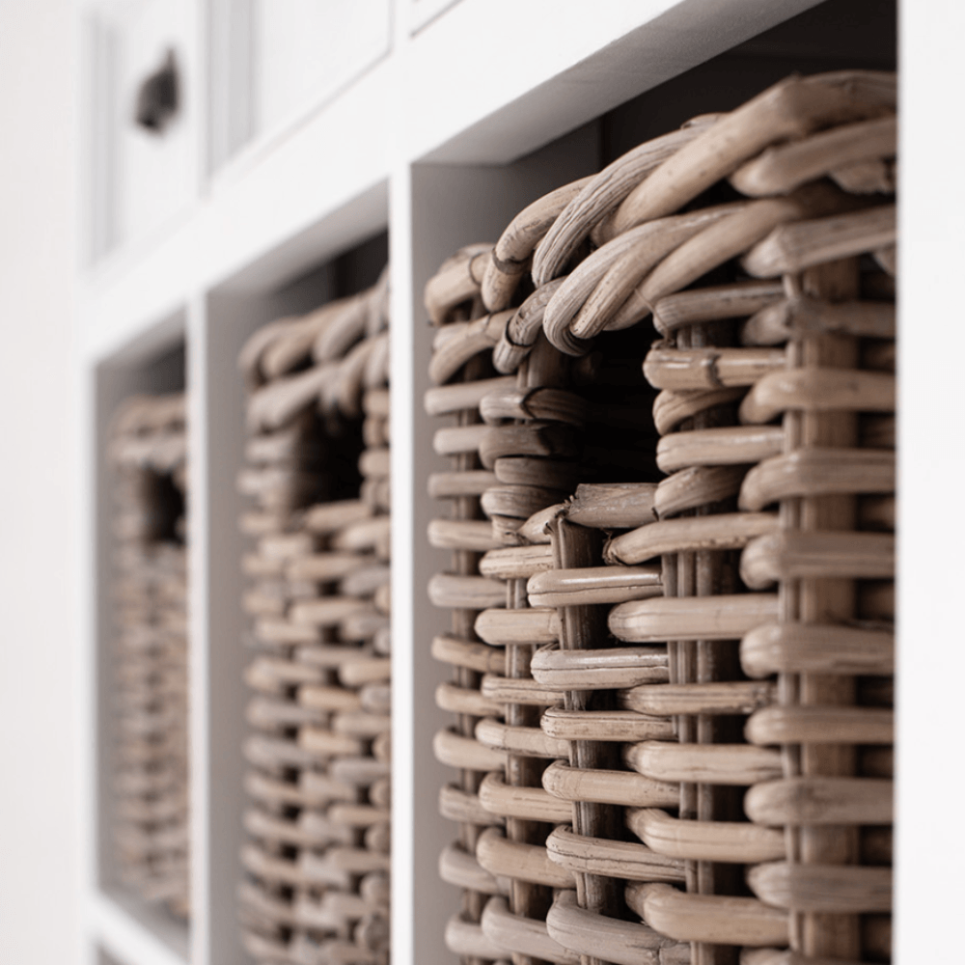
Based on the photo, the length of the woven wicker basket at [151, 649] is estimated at 250 mm.
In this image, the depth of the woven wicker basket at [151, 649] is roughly 959 mm.
